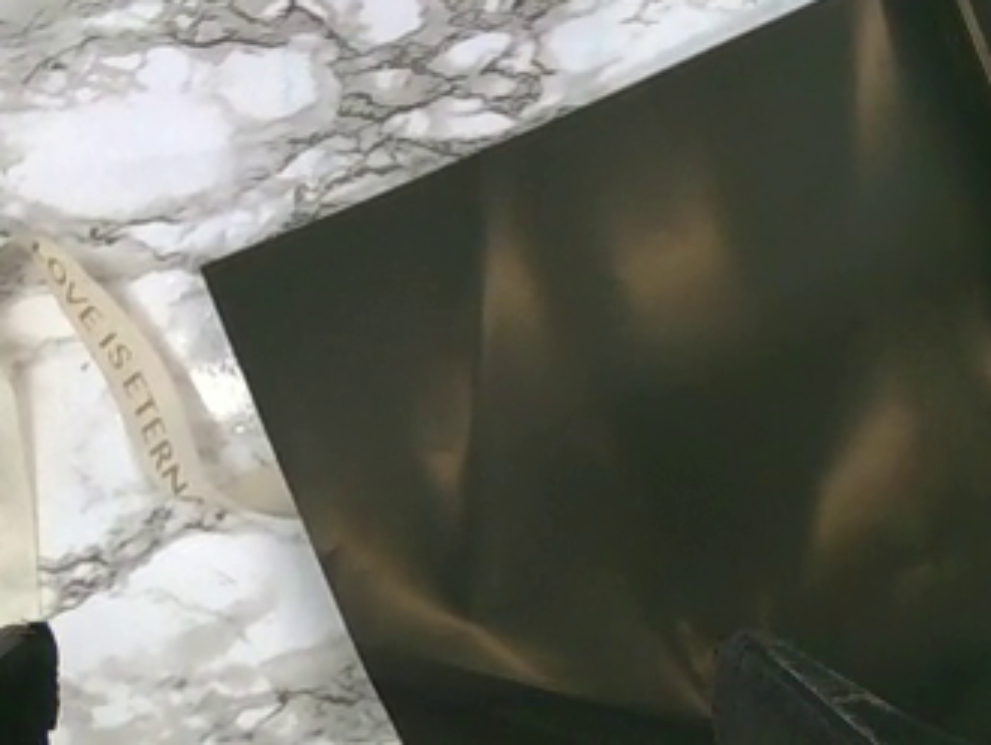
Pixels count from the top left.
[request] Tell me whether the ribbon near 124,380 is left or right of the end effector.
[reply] left
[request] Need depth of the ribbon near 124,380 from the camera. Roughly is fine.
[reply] approximately 16in
